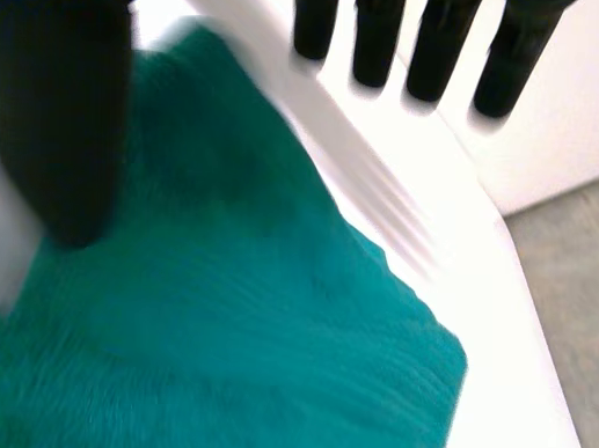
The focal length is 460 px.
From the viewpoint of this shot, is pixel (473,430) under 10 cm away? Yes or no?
No
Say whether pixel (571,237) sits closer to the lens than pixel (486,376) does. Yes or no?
No
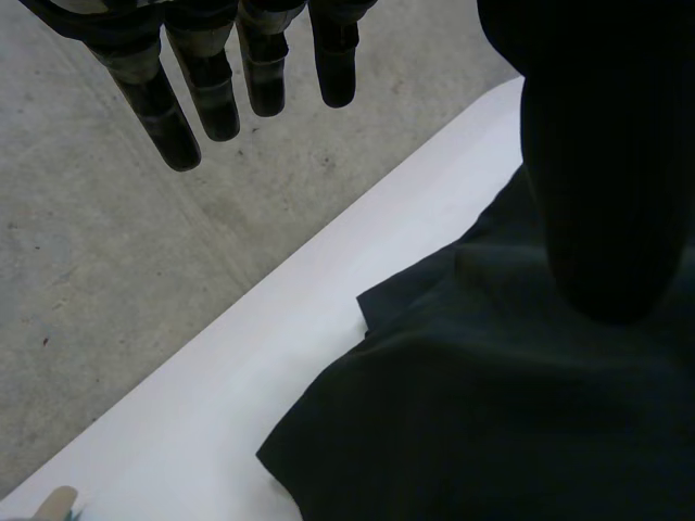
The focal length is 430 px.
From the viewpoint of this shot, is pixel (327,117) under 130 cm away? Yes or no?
Yes
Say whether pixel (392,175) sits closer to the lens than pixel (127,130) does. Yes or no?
No
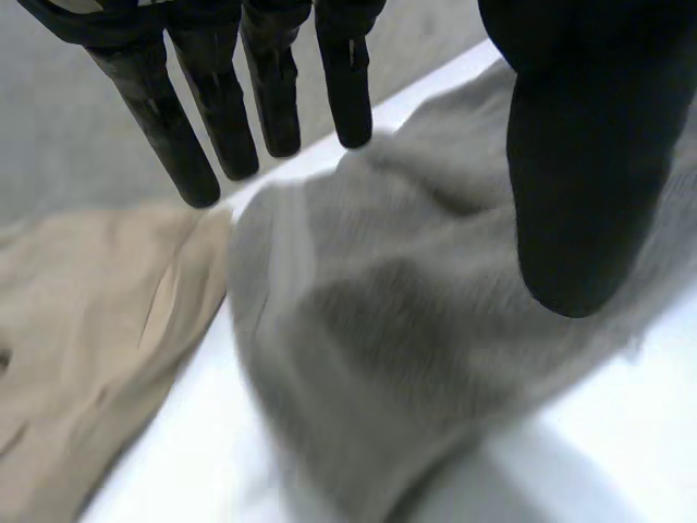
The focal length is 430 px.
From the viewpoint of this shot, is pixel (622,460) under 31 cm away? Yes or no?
Yes
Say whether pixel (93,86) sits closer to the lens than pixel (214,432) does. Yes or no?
No
